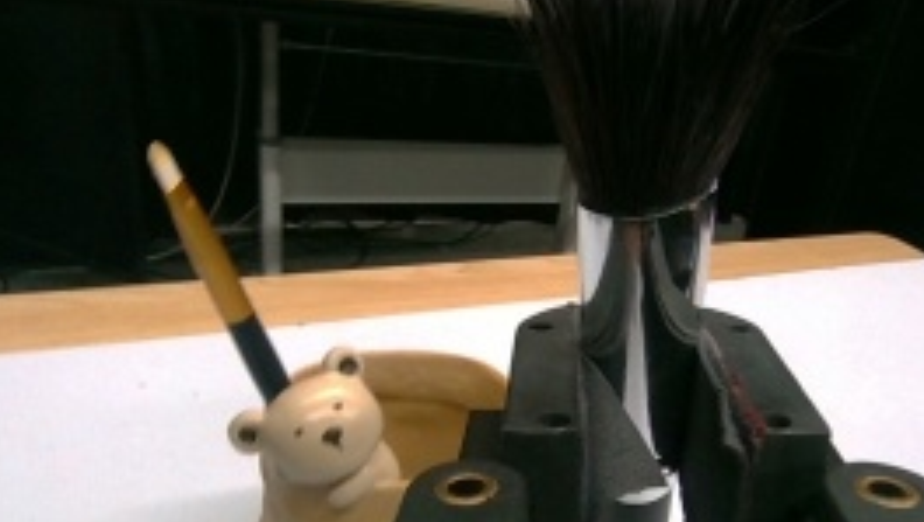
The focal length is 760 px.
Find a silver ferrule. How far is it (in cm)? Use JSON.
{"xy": [642, 257], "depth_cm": 8.7}
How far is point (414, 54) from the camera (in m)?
1.61
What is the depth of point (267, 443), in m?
0.18
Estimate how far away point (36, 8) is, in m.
1.30
